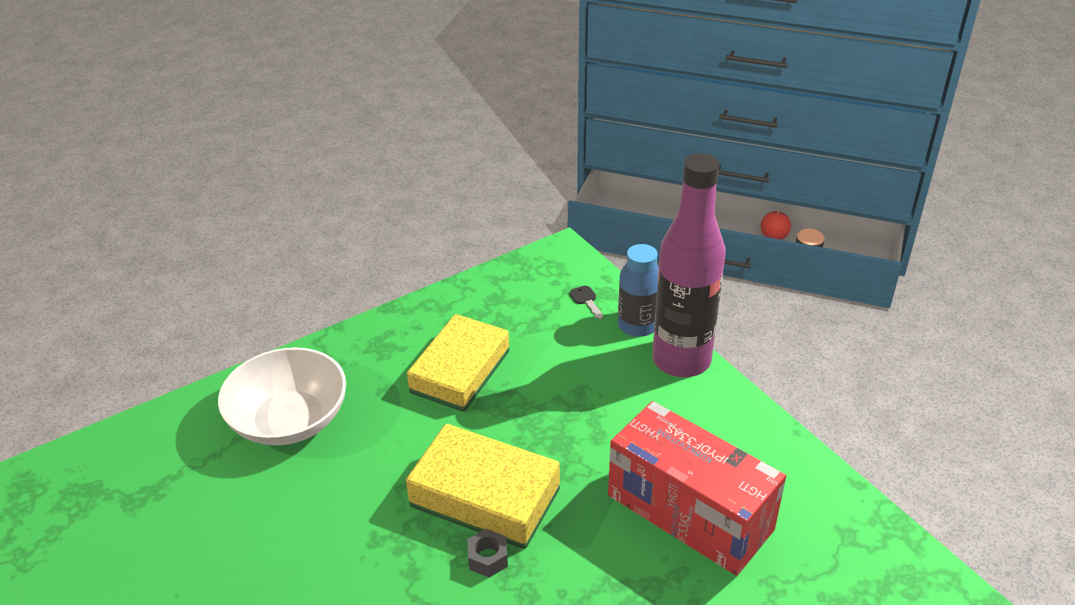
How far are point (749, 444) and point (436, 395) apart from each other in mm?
299

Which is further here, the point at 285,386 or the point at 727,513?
the point at 285,386

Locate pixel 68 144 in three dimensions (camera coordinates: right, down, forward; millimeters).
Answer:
(-1431, -482, 3162)

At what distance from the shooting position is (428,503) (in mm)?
892

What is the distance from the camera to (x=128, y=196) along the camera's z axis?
2945 mm

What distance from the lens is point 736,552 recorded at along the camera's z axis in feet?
2.73

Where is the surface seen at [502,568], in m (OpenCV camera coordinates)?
(-0.029, 0.220, 0.856)

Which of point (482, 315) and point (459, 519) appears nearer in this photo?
point (459, 519)

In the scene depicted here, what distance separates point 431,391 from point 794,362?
155.2 cm

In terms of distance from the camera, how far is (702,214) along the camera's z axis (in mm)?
916

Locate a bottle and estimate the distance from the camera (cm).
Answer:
(690, 276), 94.3 cm

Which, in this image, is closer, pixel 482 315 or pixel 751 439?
pixel 751 439

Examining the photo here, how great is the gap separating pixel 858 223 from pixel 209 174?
182.6 centimetres

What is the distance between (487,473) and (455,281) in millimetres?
312

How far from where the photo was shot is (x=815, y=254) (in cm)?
247.0

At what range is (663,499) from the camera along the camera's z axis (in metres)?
0.86

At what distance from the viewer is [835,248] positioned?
267.6cm

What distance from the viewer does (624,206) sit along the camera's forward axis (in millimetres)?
2832
